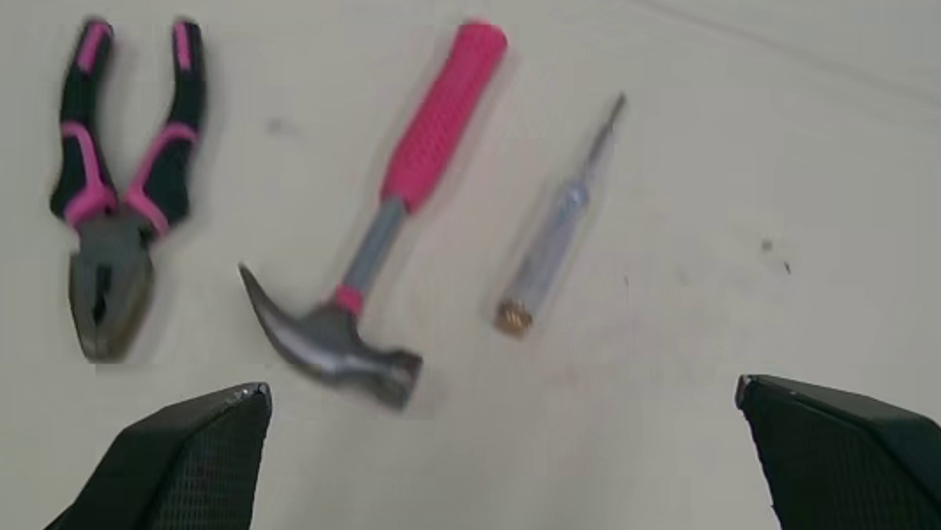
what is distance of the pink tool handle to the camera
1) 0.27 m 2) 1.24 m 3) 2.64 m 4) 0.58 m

1)

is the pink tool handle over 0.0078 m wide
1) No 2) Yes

2)

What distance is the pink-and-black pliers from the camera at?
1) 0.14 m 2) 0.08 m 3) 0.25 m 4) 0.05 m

3)

